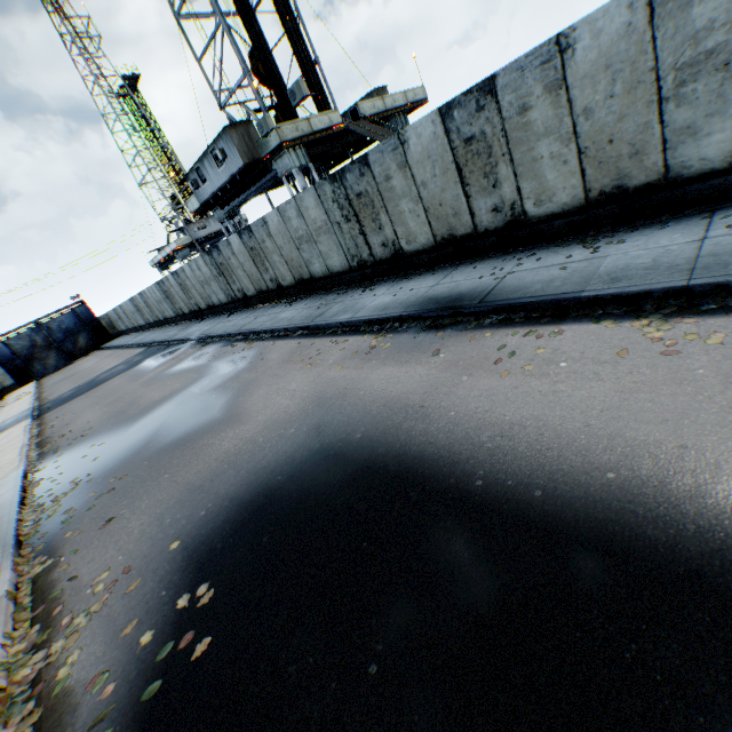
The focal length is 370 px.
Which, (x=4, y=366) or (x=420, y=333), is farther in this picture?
(x=4, y=366)

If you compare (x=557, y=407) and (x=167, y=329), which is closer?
(x=557, y=407)

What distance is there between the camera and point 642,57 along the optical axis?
570 centimetres

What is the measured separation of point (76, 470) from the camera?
29.1 ft

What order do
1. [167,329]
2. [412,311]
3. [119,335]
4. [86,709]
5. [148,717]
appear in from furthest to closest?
1. [119,335]
2. [167,329]
3. [412,311]
4. [86,709]
5. [148,717]

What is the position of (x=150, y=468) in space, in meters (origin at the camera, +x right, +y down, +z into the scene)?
(-4.17, 1.98, 7.08)

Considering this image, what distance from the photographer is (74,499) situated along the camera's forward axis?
7336 millimetres

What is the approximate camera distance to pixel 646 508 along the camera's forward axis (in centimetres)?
265

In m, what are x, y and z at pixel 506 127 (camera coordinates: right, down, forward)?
(2.83, -4.82, 7.39)

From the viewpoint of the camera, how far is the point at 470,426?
422 cm

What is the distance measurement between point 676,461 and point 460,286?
5740 mm

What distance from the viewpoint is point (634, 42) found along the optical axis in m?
5.66

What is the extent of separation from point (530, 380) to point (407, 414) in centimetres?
160

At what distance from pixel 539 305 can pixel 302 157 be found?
1779 cm

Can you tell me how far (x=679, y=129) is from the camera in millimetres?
5875

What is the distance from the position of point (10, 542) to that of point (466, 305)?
357 inches

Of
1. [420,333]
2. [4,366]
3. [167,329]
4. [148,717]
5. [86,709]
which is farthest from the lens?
[4,366]

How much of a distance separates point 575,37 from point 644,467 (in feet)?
23.2

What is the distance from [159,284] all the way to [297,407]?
26.0m

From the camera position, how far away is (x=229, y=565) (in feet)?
12.9

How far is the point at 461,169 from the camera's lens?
27.7ft

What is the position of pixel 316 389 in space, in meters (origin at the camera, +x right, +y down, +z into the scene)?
(-0.95, 0.45, 7.00)

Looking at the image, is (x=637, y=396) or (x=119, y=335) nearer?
(x=637, y=396)
